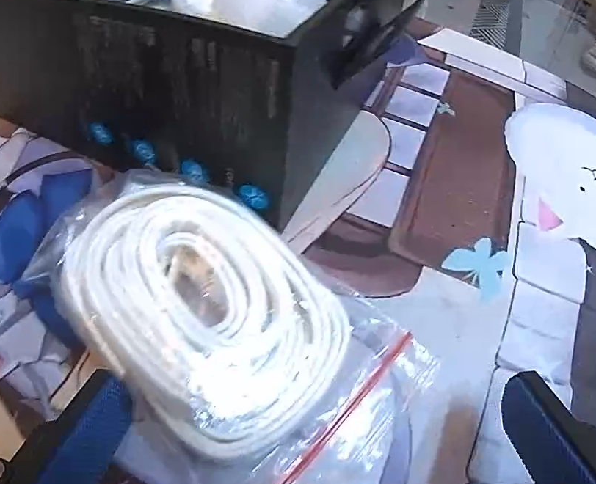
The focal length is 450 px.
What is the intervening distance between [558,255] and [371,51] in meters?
0.108

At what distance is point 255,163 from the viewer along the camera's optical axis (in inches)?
4.94

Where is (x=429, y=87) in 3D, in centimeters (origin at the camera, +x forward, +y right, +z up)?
(21.4, 6.7, 7.9)

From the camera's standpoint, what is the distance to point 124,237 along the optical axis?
0.386ft

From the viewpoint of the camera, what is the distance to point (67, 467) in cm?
7.3

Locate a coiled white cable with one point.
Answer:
(223,301)

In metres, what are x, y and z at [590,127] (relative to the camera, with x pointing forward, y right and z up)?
(0.216, 0.169, 0.068)

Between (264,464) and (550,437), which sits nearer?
(550,437)

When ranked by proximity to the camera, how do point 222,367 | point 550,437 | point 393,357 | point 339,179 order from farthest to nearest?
1. point 339,179
2. point 393,357
3. point 222,367
4. point 550,437

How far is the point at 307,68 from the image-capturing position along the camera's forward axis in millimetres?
104

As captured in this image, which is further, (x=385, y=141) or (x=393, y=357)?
(x=385, y=141)

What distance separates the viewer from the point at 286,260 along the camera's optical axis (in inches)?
4.95

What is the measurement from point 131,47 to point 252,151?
46mm

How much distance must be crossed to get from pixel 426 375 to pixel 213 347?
64mm

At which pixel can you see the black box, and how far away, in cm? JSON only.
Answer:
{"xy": [179, 74], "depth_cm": 11.1}

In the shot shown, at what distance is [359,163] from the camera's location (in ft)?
0.578

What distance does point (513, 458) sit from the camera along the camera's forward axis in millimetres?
113

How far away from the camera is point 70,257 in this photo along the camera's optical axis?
0.115 m

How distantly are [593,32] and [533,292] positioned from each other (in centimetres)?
34.5
